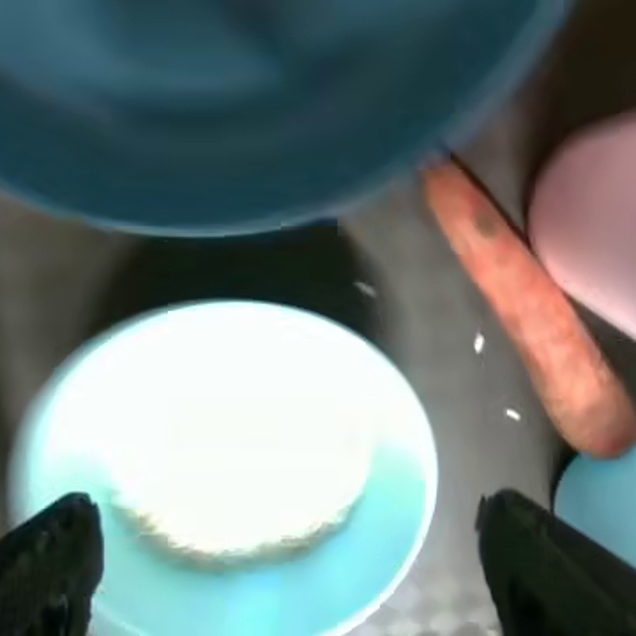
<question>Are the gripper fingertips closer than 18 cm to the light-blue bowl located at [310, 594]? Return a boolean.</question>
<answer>True</answer>
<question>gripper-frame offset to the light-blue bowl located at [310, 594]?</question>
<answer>Right: 0.9 cm, down: 9.9 cm and forward: 6.4 cm</answer>
